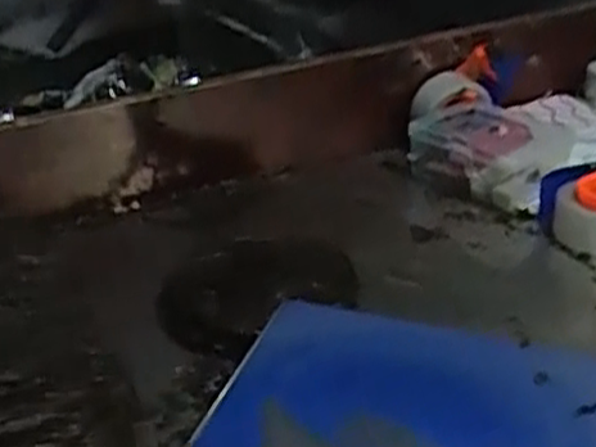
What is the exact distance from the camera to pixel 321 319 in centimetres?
71.7

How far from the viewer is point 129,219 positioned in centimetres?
110.8

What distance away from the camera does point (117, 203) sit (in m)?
1.119

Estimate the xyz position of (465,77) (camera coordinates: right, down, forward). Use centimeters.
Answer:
(22.0, -19.1, 120.0)

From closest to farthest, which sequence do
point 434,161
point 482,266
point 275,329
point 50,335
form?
1. point 50,335
2. point 275,329
3. point 482,266
4. point 434,161

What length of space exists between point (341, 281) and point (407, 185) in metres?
0.274

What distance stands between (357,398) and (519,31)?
764 millimetres

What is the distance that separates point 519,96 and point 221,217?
503 mm

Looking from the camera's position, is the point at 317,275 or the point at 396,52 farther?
the point at 396,52

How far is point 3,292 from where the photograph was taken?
22.83 inches

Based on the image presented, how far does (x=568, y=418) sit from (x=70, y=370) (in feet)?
1.067

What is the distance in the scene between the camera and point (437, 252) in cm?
104.4

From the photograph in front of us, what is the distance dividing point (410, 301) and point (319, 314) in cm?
27.7

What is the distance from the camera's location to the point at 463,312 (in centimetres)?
97.9

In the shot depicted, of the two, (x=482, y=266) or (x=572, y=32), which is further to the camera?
(x=572, y=32)

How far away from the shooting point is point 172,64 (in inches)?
72.52

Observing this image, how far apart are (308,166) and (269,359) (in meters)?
0.572

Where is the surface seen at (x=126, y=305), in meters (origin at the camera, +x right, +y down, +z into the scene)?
(-0.165, 0.078, 0.859)

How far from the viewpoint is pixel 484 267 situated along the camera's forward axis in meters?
1.029

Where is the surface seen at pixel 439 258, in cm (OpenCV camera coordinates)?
(16.2, 4.1, 103.5)

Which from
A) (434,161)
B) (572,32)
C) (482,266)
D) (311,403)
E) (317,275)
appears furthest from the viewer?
(572,32)

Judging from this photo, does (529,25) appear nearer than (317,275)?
No

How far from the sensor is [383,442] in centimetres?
58.6
